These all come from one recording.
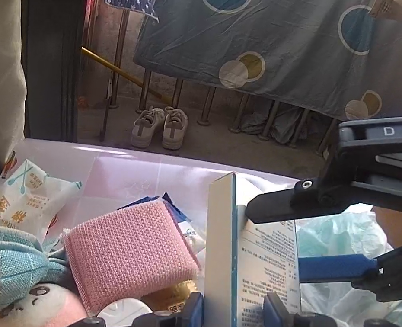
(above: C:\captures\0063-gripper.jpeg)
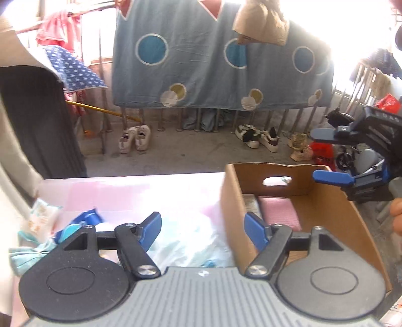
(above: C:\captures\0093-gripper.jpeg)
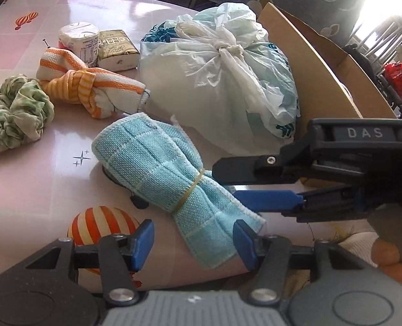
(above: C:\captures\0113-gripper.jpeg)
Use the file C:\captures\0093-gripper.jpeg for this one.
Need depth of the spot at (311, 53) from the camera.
It's roughly 1040 mm from the lens.
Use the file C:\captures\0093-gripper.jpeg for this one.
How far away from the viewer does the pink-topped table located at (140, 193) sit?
Maybe 463 mm.
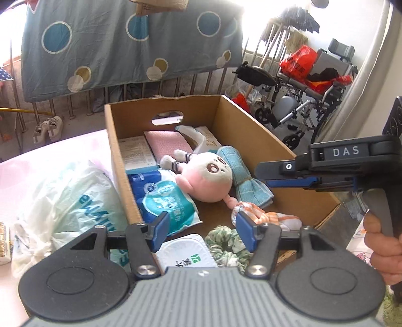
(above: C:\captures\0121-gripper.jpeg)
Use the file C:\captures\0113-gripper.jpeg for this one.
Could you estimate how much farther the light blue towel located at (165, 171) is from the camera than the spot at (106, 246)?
Roughly 82 mm.
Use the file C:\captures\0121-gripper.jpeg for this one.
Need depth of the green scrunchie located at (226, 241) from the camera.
Depth: 267 mm.
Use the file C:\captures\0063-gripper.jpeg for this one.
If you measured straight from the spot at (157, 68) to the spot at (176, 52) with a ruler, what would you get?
That's roughly 110 mm.
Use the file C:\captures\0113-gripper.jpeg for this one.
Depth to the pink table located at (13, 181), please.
158 mm or so.
